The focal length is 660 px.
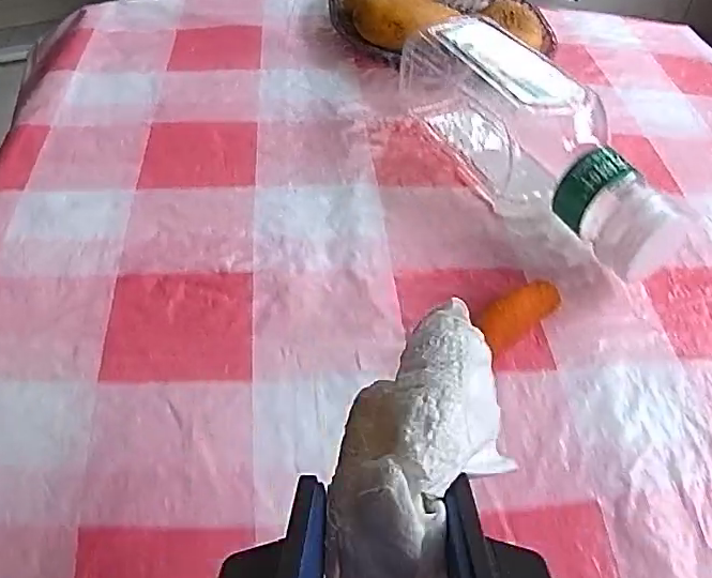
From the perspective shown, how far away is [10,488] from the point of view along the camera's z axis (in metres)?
0.18

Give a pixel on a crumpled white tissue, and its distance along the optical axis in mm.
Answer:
[432, 405], 122 mm

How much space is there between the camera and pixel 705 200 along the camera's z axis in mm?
318

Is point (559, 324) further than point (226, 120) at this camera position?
No

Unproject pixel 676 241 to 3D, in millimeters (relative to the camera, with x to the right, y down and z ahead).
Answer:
(129, -21, 245)

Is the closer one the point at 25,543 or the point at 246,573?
the point at 246,573

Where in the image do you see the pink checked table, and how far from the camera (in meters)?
[164,319], 0.239 meters

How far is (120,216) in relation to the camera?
0.903 ft

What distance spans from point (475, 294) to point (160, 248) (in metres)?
0.13

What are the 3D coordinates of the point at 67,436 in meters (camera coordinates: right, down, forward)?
(-0.096, 0.048, 0.201)

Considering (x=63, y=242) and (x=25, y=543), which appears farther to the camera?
(x=63, y=242)

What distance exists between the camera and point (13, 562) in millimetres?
168

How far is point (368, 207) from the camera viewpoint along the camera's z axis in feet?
0.95

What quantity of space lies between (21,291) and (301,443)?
131mm

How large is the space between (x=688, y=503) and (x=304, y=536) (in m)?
0.16

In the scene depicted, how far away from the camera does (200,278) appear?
0.26 m

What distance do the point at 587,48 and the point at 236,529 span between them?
39.6 cm

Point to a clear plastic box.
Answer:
(485, 62)

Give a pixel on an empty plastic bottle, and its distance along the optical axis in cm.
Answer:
(549, 180), 26.3 cm

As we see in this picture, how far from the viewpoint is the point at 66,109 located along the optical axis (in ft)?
1.08

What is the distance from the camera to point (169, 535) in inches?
7.15
